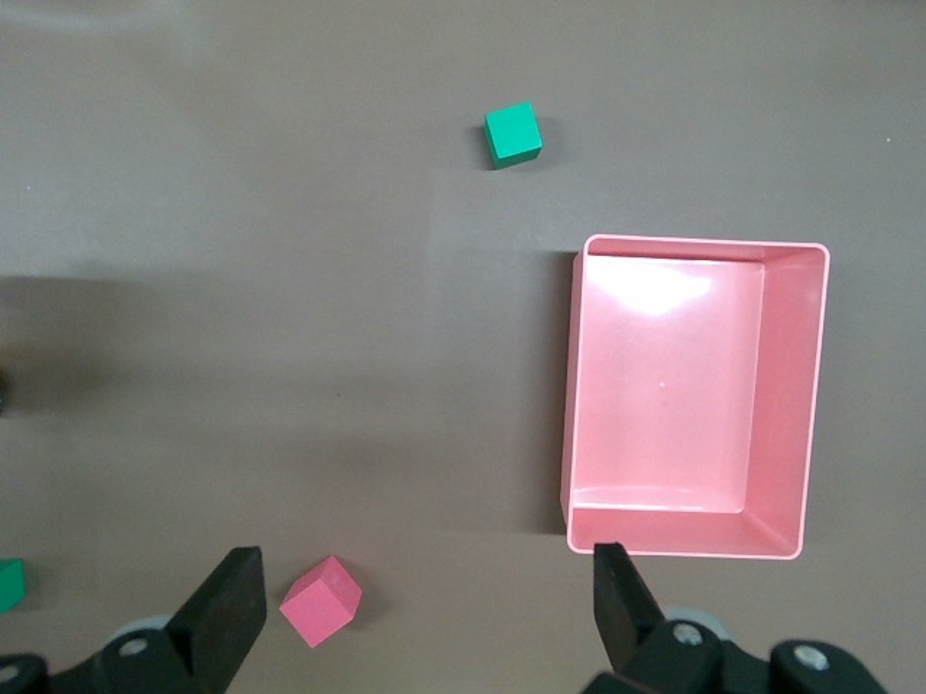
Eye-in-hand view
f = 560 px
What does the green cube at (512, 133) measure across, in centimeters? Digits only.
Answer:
5
